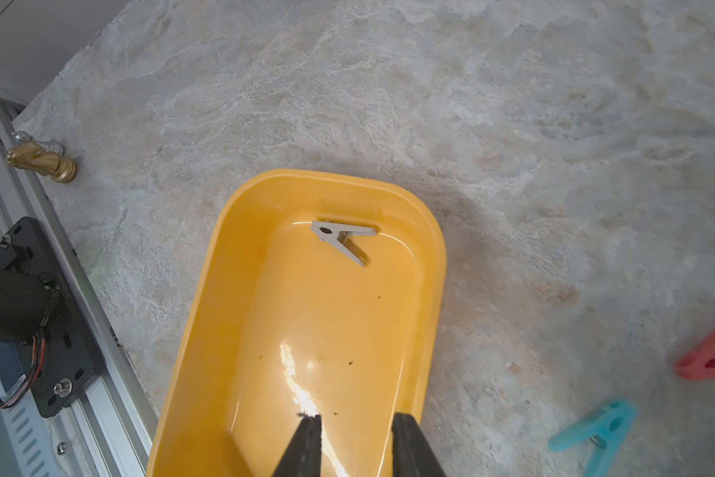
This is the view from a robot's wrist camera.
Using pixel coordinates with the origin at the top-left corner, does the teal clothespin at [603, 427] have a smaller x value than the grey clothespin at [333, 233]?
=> No.
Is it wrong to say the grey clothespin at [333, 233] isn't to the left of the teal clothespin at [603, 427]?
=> Yes.
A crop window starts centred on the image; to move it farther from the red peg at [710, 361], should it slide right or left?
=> Left.
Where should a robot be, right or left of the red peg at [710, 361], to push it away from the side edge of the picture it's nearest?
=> Right.
